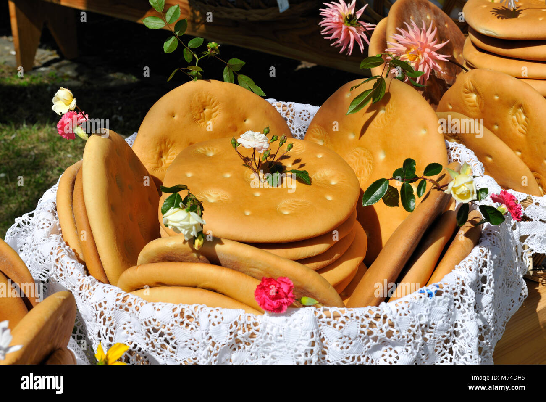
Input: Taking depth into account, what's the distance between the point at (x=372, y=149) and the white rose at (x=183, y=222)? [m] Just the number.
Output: 0.475
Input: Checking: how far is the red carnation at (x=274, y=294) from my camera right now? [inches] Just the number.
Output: 37.5
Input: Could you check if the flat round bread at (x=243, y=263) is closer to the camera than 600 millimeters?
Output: No
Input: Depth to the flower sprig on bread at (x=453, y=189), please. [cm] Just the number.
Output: 103.2
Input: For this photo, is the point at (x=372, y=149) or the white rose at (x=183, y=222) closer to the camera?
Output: white rose at (x=183, y=222)
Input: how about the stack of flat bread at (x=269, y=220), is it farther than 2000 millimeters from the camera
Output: No
